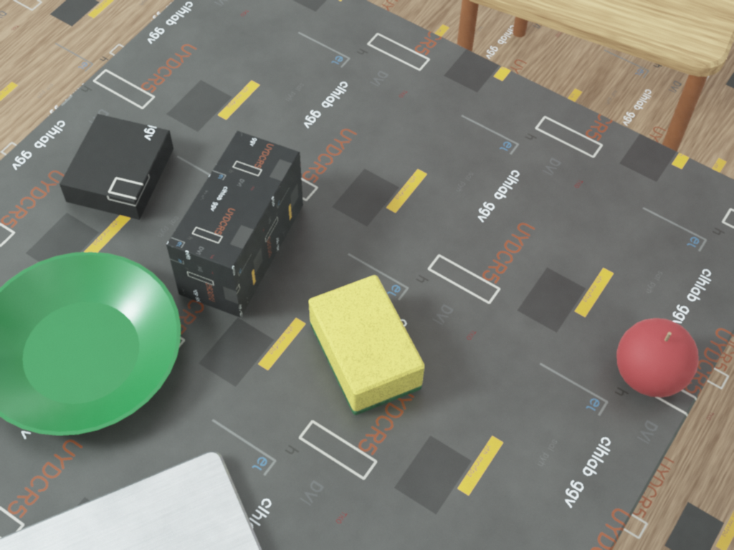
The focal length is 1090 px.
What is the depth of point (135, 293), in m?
0.88
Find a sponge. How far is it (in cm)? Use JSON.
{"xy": [365, 344], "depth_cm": 82.8}
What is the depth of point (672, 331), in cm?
82.0
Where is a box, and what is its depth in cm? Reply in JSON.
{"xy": [117, 166], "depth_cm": 93.0}
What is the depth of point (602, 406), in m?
0.85
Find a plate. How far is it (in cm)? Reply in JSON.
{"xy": [83, 342], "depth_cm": 86.5}
